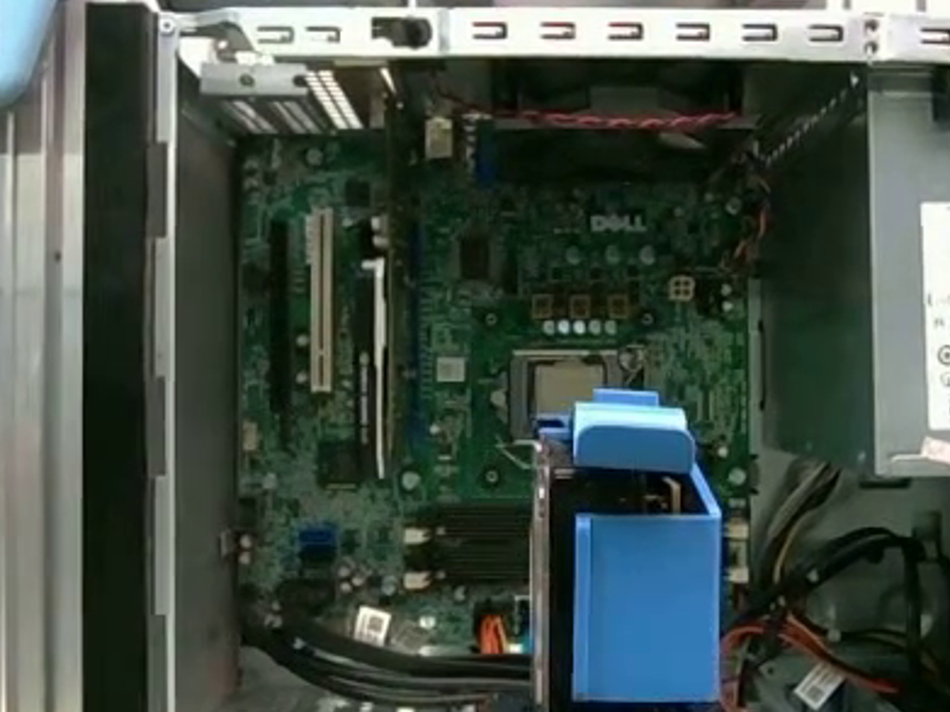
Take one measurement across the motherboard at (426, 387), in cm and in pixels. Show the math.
Real span ~ 24.3 cm
Edge pixels: (241, 387), (749, 387)
Span in pixels = 749 - 241 = 508 px
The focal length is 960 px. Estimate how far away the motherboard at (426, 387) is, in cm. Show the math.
Distance = focal length * real span / span in pixels = 960 * 24.3 / 508 = 45.9 cm
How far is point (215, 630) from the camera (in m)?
0.42
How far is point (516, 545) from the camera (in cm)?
45.3
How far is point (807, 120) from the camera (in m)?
0.39
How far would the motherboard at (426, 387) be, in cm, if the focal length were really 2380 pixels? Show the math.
Distance = focal length * real span / span in pixels = 2380 * 24.3 / 508 = 113.8 cm
